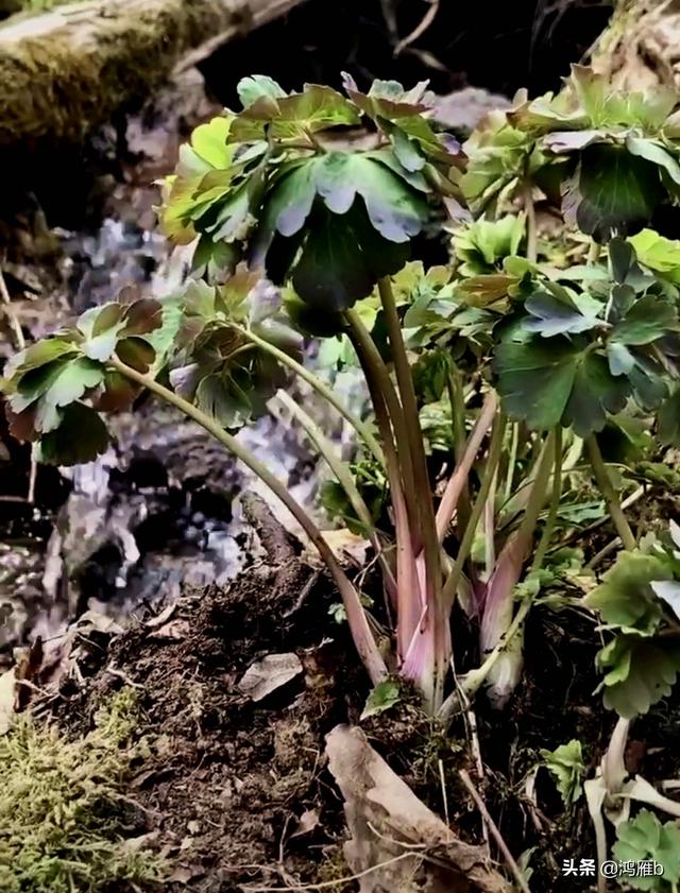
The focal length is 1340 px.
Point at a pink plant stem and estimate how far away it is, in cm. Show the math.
Location: (464, 466)
Endpoints: (439, 541), (494, 393)
Size in pixels = sqrt((494 - 439)**2 + (541 - 393)**2) = 158 px
Physical size ~ 5.7 cm
Depth = focal length * physical size / size in pixels = 1340 * 5.7 / 158 = 48.3 cm
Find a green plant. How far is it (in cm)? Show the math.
Location: (566, 770)
Endpoints: (562, 744), (572, 804)
Size in pixels = sqrt((572 - 562)**2 + (804 - 744)**2) = 61 px
Physical size ~ 2.0 cm
Depth = focal length * physical size / size in pixels = 1340 * 2.0 / 61 = 43.9 cm
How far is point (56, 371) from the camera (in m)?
0.442
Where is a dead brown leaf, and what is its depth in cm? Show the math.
Location: (269, 674)
Endpoints: (239, 690), (299, 658)
Size in pixels = sqrt((299 - 239)**2 + (690 - 658)**2) = 68 px
Physical size ~ 2.4 cm
Depth = focal length * physical size / size in pixels = 1340 * 2.4 / 68 = 47.3 cm
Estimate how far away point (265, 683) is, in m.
0.485
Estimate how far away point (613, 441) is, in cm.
48.8
